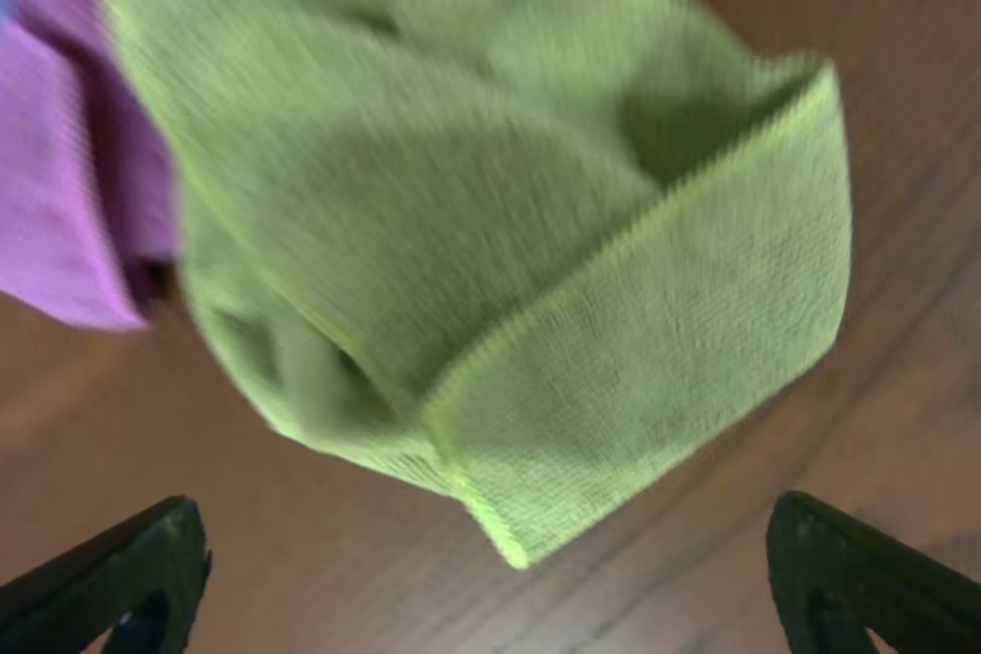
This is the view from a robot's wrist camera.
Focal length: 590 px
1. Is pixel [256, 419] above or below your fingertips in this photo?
above
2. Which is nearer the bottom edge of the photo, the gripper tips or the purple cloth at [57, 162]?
the gripper tips
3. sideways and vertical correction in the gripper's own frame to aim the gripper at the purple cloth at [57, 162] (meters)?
left: 0.109 m, then up: 0.046 m
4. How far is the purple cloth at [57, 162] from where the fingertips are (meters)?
0.144 m
